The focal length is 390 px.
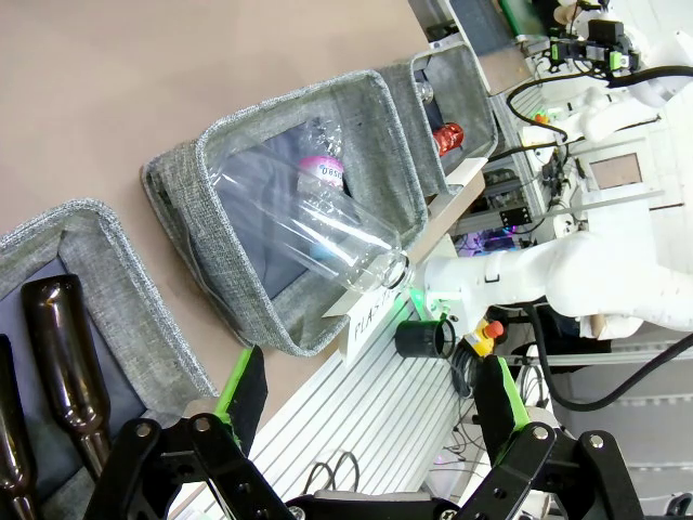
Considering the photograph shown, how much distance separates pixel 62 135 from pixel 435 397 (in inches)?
36.26

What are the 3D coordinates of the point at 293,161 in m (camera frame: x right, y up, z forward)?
(-0.066, 0.130, 0.479)

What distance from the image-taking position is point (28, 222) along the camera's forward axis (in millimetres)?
179

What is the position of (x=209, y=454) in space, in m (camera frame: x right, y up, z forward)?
(-0.036, -0.050, 0.091)

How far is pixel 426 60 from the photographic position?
26.99 inches

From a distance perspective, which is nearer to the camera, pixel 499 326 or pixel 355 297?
pixel 355 297

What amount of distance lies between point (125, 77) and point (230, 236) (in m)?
0.221

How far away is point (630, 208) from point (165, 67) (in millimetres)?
2010

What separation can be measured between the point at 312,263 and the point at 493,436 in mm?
382

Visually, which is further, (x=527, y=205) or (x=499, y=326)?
(x=527, y=205)

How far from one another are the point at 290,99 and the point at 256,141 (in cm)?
10.1

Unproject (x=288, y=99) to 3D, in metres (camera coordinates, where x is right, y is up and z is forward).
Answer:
(-0.053, 0.153, 0.337)

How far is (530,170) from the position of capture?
1.716 meters

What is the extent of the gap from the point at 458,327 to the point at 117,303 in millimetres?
753

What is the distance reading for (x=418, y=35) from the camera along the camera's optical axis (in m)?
0.761

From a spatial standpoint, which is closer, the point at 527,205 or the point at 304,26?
the point at 304,26

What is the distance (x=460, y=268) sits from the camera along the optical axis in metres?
0.839

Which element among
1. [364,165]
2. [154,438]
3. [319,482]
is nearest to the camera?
[154,438]

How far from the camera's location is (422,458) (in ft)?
2.848

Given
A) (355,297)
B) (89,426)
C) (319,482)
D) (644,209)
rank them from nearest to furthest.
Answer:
(89,426) < (355,297) < (319,482) < (644,209)

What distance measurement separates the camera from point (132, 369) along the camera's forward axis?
303 millimetres

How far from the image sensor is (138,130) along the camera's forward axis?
340 mm

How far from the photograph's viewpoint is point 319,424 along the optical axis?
0.641 metres
